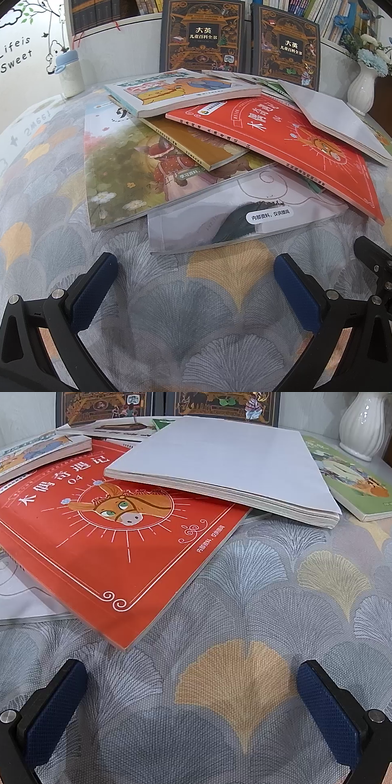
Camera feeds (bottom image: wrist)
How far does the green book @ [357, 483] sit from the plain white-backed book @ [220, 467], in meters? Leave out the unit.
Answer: 0.180
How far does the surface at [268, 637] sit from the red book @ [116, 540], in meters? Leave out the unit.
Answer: 0.099
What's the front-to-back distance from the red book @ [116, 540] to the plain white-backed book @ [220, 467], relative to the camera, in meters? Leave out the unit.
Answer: 0.033
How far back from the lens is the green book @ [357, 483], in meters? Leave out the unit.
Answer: 0.224
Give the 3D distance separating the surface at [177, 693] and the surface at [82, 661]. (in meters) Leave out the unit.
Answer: 0.048
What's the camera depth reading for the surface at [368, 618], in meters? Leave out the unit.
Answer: 0.125
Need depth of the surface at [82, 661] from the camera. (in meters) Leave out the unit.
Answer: 0.107
